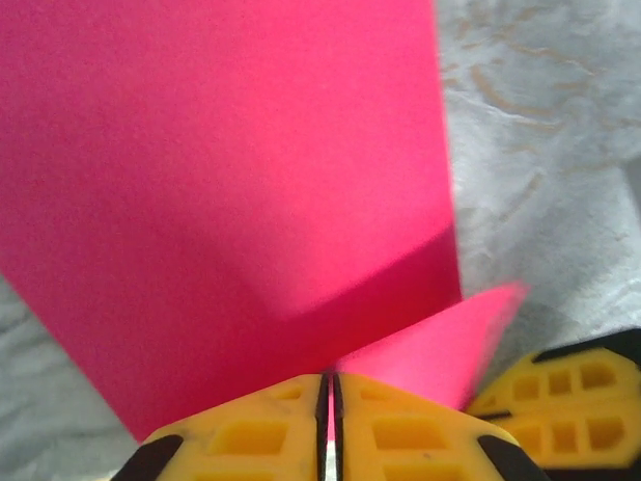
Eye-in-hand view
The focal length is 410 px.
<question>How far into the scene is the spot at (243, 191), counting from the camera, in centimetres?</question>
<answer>8.3 cm.</answer>
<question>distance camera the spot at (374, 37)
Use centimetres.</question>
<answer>9.0 cm.</answer>
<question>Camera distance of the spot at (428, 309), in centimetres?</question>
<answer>12.5 cm.</answer>
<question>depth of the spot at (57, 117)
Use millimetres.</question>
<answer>64 mm.</answer>
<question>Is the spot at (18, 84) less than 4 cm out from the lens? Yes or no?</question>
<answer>No.</answer>
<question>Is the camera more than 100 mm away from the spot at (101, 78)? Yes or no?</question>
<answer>No.</answer>
